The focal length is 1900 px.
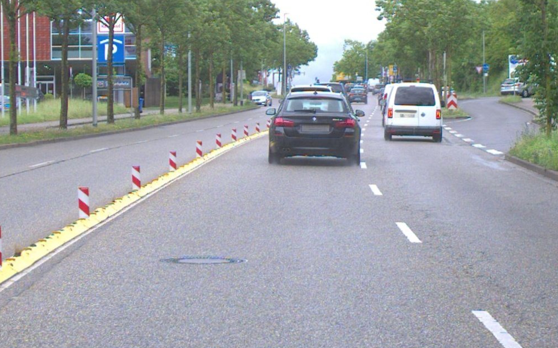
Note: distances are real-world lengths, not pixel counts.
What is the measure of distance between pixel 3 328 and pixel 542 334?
3359 millimetres

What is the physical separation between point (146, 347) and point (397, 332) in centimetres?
181

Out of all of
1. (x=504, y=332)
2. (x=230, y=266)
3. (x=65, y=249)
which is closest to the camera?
(x=504, y=332)

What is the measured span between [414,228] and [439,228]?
1.00 feet

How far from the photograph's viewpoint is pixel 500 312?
1310 centimetres

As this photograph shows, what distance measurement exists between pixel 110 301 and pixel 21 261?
5.01 ft

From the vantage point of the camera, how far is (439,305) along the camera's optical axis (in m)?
13.4

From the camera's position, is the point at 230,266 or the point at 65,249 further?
the point at 65,249

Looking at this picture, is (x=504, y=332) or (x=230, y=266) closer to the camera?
(x=504, y=332)

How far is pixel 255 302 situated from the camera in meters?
13.6

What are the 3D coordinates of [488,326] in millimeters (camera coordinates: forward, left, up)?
(12509, -1375, -989)

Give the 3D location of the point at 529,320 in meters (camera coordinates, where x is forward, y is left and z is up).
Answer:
(12.77, -1.67, -0.97)

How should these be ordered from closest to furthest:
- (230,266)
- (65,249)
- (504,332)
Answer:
(504,332) < (230,266) < (65,249)

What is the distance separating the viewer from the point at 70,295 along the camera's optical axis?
13806 millimetres

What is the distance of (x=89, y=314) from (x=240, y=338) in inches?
63.3

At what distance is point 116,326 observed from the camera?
12075 mm

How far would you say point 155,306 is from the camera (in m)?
13.2

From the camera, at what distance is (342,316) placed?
13.0 meters

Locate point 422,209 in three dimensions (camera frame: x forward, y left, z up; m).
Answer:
(24.65, -1.86, -0.46)

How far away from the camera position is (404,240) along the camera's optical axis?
19128 millimetres

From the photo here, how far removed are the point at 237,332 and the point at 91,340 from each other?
103cm

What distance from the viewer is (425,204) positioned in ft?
85.1
